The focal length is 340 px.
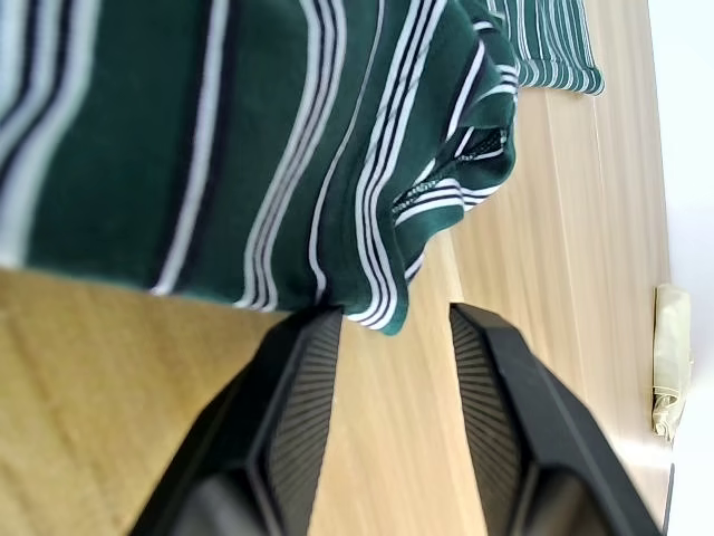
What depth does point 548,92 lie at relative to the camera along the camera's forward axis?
0.228 meters

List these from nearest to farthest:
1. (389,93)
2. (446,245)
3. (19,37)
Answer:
(19,37), (389,93), (446,245)

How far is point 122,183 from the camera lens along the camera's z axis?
7.0cm

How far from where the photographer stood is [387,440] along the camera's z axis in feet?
0.446

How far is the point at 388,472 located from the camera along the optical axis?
0.136 meters

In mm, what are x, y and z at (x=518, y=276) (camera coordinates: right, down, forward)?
(95, -5, 207)

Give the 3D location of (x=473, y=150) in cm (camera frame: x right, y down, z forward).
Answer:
(4.7, -5.7, 14.3)

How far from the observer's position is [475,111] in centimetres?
13.1

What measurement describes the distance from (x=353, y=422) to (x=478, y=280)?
0.099 m

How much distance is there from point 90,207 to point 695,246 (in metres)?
0.798

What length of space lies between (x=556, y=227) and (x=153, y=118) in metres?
0.249

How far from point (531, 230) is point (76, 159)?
0.731 ft

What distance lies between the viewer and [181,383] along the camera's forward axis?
0.281 feet

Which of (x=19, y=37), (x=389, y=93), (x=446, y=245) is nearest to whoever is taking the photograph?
(x=19, y=37)

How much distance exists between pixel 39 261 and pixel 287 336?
1.92 inches

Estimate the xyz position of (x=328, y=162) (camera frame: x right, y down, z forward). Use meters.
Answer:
(-0.010, -0.035, 0.097)

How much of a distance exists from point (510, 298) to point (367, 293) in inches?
4.98

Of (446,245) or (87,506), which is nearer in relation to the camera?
(87,506)

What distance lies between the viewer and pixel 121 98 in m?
0.068

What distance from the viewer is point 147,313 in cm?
8.0

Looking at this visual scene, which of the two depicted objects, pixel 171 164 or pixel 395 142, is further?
pixel 395 142

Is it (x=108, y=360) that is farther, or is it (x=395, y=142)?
(x=395, y=142)

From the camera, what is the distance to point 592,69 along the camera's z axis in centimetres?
28.8
